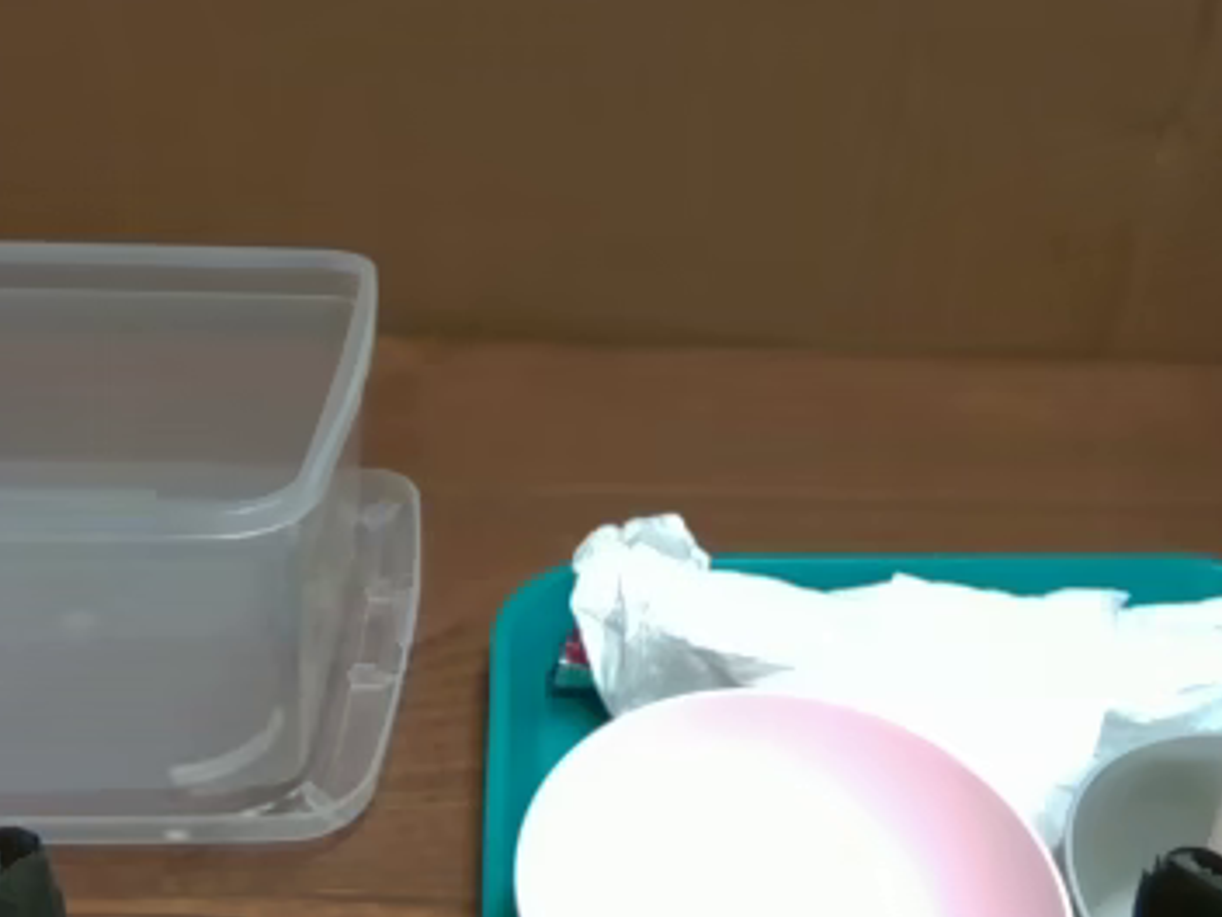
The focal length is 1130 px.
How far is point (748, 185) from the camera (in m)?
0.576
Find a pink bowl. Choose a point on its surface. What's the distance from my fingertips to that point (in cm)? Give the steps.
Where the fingertips would meet: pixel (593, 893), depth ≈ 9.5 cm
Pink bowl: pixel (796, 908), depth ≈ 28.5 cm
Ahead = object depth − fingertip depth = 28.5 − 9.5 = 19.0 cm
Right of the fingertips ≈ 5.0 cm
Down from the fingertips ≈ 7.1 cm
Total distance = √(ahead² + right² + down²) = √(19.0² + 5.0² + 7.1²) = 20.9 cm
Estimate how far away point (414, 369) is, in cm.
57.4
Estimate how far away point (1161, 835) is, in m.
0.281
